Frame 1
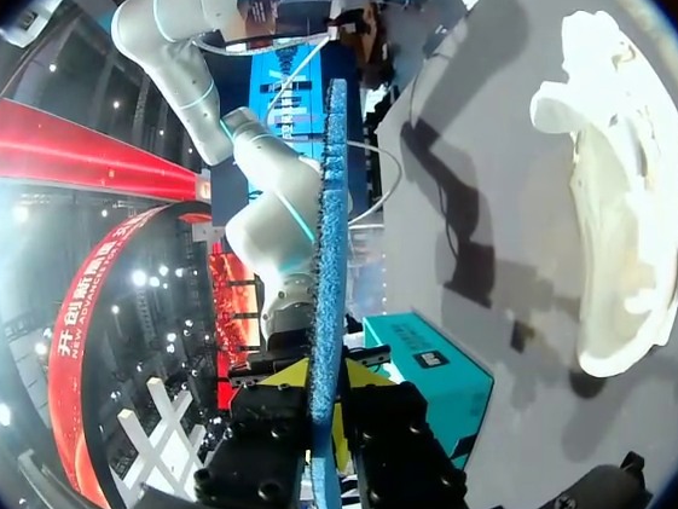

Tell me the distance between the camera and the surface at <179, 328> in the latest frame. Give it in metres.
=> Approximately 5.5 metres
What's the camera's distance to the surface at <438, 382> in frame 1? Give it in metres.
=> Approximately 0.3 metres
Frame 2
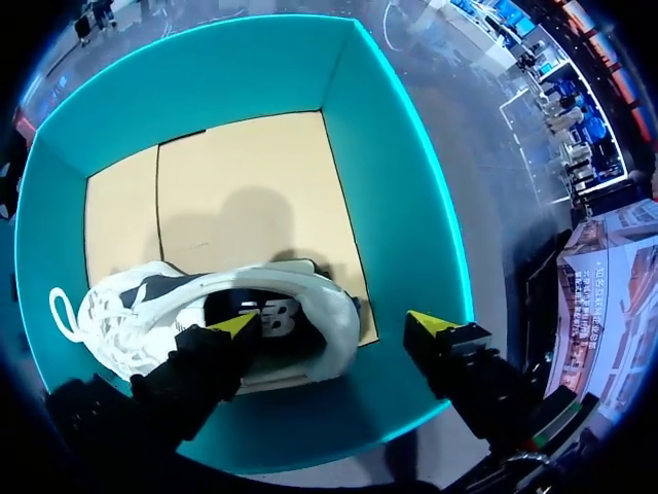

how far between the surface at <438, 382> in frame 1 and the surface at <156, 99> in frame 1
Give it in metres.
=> Approximately 7.0 metres
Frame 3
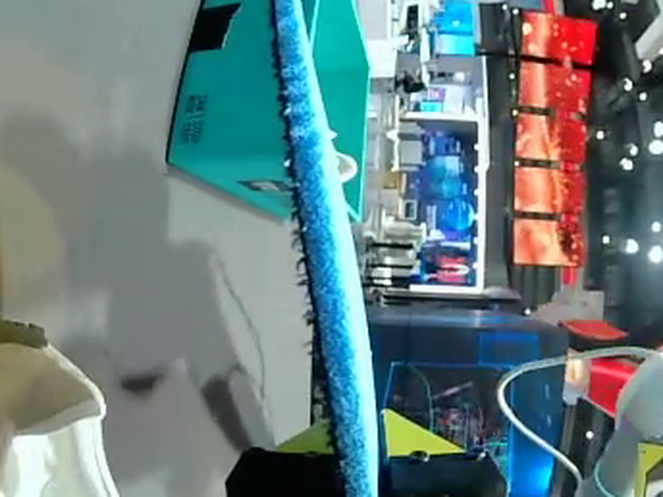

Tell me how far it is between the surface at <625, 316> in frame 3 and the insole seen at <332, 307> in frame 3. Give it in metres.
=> Approximately 7.1 metres
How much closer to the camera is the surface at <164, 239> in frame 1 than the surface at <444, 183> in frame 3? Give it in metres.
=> 1.9 metres
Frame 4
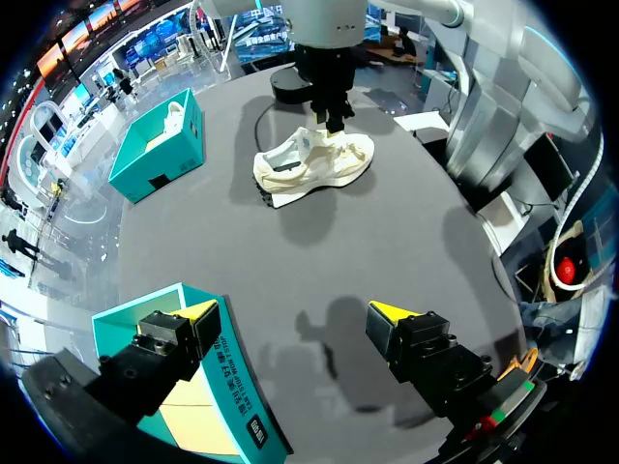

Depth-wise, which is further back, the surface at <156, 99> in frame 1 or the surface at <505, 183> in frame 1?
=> The surface at <156, 99> in frame 1
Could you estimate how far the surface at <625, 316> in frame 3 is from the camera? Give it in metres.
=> Approximately 5.3 metres
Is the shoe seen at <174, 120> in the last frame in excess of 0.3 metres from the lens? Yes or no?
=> Yes
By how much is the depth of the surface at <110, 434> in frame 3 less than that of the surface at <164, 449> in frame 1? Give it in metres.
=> 2.9 metres
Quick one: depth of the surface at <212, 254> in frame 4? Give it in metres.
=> Approximately 0.4 metres
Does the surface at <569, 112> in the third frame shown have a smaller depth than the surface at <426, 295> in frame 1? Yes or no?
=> No
